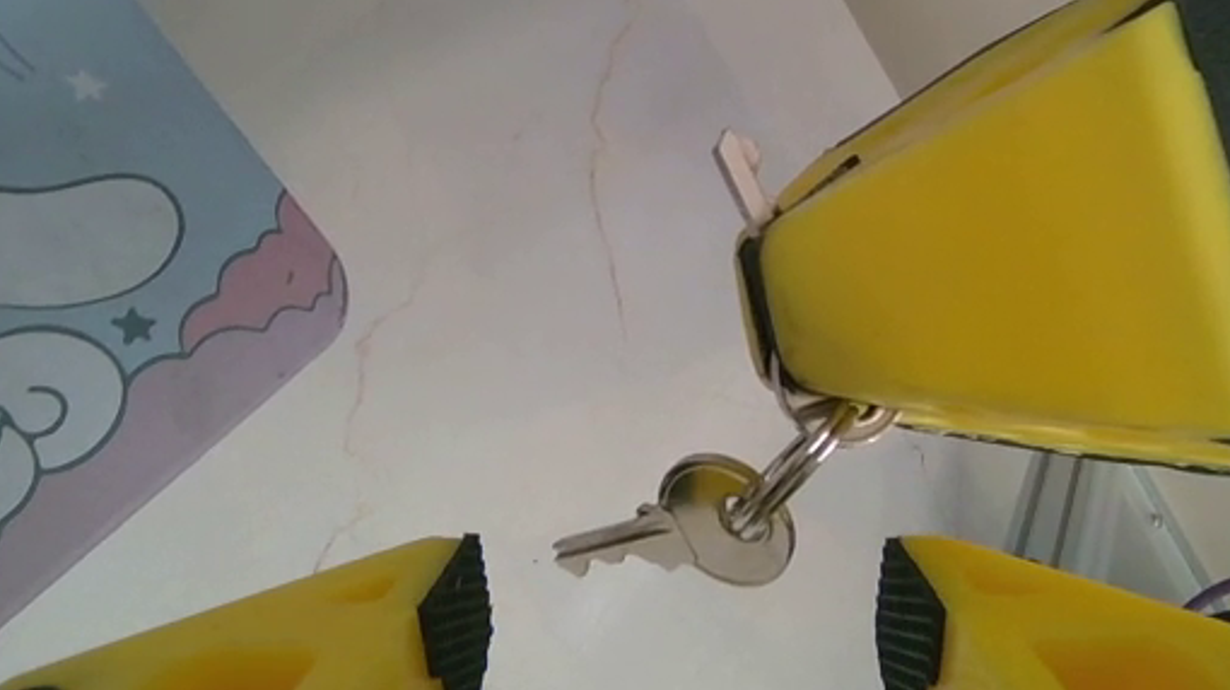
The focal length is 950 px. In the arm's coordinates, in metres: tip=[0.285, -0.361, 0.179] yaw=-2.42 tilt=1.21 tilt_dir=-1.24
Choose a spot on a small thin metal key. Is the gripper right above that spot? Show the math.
Small thin metal key: at (751, 551)
Spot straight below the gripper: (682, 578)
Error right in the image ≈ 0.005 m
Error up in the image ≈ 0.002 m
Image right, in the arm's axes = (cos(yaw), sin(yaw)) = (cos(-2.42), sin(-2.42)) = (-0.751, -0.661)
Image up, in the arm's axes = (-sin(yaw), cos(yaw)) = (0.661, -0.751)
Move = error right × image right + error up × image up = 0.005 × (-0.751, -0.661) + 0.002 × (0.661, -0.751) = (-0.002, -0.005) m
Goal = tip + move = (0.285, -0.361) + (-0.002, -0.005) = (0.283, -0.366) m
Length of the move = √((-0.002)² + (-0.005)²) = 0.005 m
Lined up (within 0.02 m)? 0.005 < 0.02, so yes
